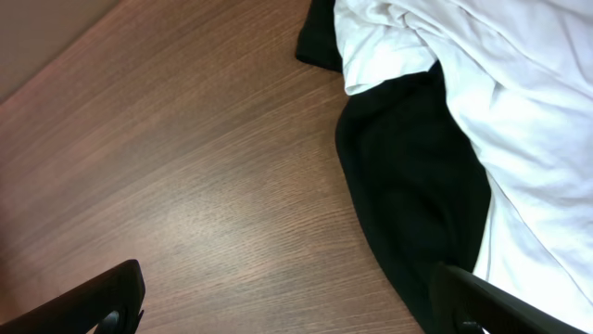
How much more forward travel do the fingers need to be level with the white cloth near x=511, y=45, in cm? 15.2 centimeters from the fingertips.
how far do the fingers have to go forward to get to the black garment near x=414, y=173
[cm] Roughly 14.2 centimeters.
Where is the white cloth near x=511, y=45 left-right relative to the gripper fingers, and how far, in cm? Roughly 15.0 centimeters right for the white cloth near x=511, y=45.
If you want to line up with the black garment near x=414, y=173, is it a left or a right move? right
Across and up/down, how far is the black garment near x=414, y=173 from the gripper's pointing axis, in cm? To line the gripper up with the black garment near x=414, y=173 in its own frame, it should move 9.5 centimeters right and 3.2 centimeters down.
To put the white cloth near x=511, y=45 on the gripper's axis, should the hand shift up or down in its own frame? To aim directly at the white cloth near x=511, y=45, the end effector must shift, in its own frame, up.
